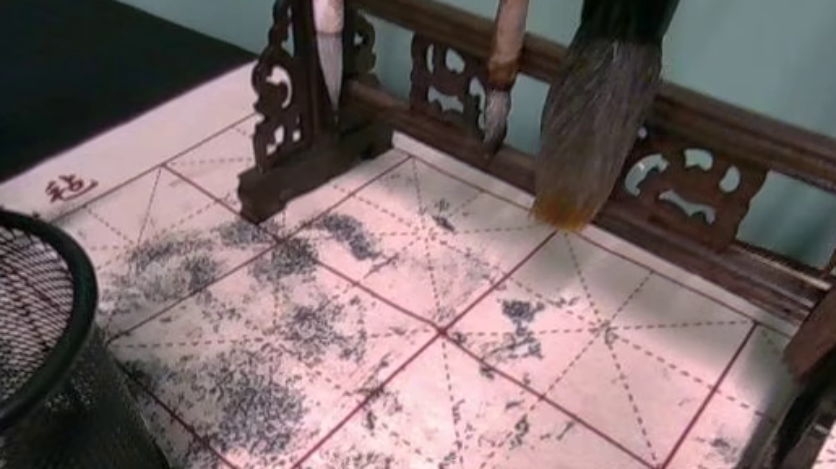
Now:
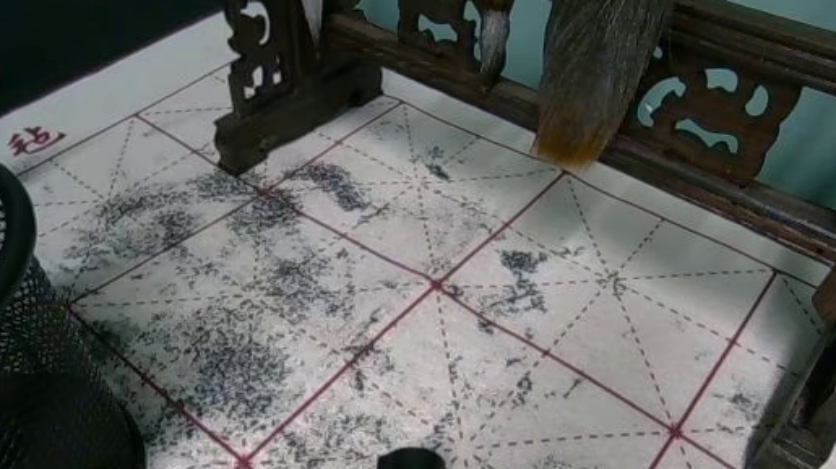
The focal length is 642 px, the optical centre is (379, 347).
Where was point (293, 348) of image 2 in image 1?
[309, 389]
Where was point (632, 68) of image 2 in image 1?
[618, 150]
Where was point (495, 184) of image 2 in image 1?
[497, 236]
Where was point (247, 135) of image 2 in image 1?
[268, 188]
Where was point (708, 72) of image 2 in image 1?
[686, 152]
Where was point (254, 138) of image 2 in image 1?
[273, 190]
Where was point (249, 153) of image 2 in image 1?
[268, 203]
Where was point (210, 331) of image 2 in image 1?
[233, 372]
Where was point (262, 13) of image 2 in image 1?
[285, 80]
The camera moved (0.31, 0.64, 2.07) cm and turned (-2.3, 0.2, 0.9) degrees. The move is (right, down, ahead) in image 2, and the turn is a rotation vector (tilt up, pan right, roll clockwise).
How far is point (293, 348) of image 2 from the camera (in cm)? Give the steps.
In image 1: (309, 389)
Lens distortion: small
Without the rotation = (309, 389) rotated by (2.3, -0.2, -0.9) degrees = (307, 364)
Shift in y = 364 - 348 = 16 px
Pixels from centre = 364 - 347 = 17 px
Depth = (focal length · move down - pixels from centre · move ahead) / shift = (642 · 0.64 - 17 · 2.07) / 16 = (410.88 - 35.19) / 16 = 375.69 / 16 = 23.5 cm
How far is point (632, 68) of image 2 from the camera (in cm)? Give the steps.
In image 1: (618, 150)
Lens distortion: small
Without the rotation = (618, 150) rotated by (2.3, -0.2, -0.9) degrees = (615, 118)
Shift in y = 118 - 68 = 50 px
Pixels from centre = 118 - 347 = -229 px
Depth = (focal length · move down - pixels from centre · move ahead) / shift = (642 · 0.64 - (-229) · 2.07) / 50 = (410.88 - (-474.03)) / 50 = 884.91 / 50 = 17.7 cm
